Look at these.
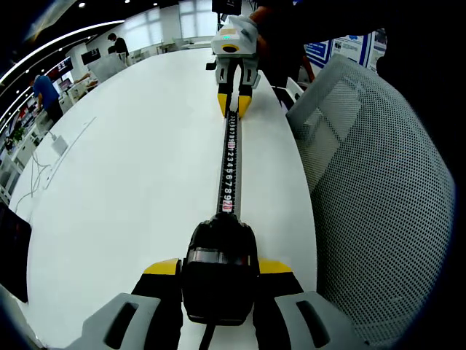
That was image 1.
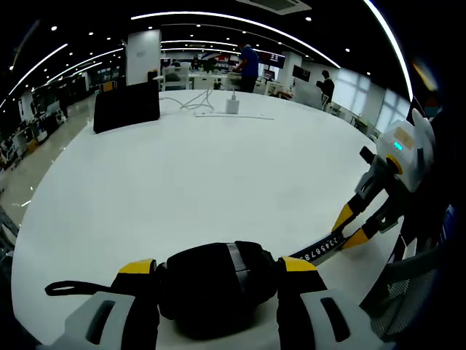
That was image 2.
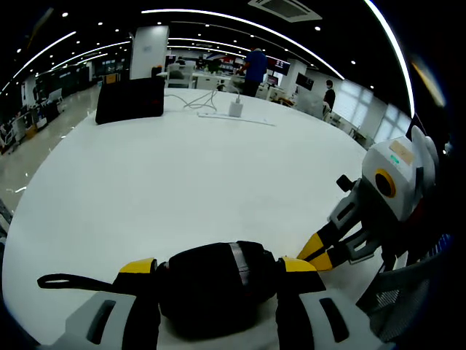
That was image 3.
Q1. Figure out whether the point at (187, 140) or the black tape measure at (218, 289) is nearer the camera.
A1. The black tape measure at (218, 289).

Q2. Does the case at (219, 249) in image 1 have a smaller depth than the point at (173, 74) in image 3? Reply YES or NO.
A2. YES.

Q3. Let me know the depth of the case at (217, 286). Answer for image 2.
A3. Around 65 mm.

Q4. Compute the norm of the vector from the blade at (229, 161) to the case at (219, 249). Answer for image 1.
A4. Around 151 mm.

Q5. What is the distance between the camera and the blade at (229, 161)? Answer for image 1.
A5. Around 217 mm.

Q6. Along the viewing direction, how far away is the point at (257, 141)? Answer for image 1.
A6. Around 250 mm.

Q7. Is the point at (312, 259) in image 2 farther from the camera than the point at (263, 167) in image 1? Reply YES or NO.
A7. NO.

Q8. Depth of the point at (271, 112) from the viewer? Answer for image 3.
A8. Around 697 mm.

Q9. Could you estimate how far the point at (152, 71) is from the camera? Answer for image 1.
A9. Around 579 mm.

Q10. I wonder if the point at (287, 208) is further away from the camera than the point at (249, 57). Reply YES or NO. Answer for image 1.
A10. NO.

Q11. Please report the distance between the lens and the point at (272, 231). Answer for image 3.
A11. Around 192 mm.

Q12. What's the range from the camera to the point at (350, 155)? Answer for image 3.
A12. Around 585 mm.

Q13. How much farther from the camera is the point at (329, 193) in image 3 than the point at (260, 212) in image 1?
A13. 108 mm.

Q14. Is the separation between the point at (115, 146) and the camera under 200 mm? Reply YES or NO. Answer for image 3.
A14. NO.

